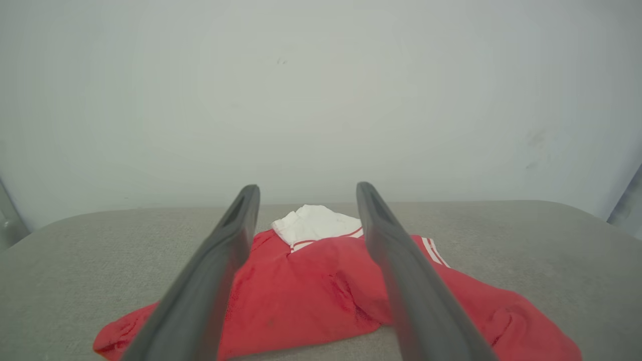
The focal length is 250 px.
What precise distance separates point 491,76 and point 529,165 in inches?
12.98

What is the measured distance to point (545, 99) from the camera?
0.654 meters

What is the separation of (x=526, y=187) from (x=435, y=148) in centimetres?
38.3

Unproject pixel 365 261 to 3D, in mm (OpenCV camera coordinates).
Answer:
(48, 95, 259)

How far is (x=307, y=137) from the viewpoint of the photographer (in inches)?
23.50

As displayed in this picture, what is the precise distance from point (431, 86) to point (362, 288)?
20.95 inches

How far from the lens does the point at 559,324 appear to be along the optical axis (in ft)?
0.834

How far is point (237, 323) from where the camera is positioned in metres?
0.209

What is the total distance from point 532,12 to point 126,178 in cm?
105.4

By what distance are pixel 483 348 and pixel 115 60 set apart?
670mm

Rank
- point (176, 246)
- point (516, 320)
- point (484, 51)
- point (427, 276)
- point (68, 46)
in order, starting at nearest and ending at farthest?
point (427, 276)
point (516, 320)
point (176, 246)
point (68, 46)
point (484, 51)

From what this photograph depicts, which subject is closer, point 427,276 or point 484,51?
point 427,276

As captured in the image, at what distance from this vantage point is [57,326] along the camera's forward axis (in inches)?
8.81

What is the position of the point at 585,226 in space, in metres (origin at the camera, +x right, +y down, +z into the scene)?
(0.525, 0.108, 0.456)

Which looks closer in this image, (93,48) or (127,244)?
(127,244)

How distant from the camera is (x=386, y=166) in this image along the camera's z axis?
0.662 meters

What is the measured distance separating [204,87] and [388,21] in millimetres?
422

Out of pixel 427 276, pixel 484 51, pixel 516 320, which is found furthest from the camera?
pixel 484 51

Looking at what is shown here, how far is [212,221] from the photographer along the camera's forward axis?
1.362 feet

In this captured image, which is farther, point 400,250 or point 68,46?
point 68,46

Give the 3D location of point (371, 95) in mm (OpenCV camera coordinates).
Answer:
(123, -183, 580)

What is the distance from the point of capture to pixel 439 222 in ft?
1.423

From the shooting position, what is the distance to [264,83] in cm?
53.5
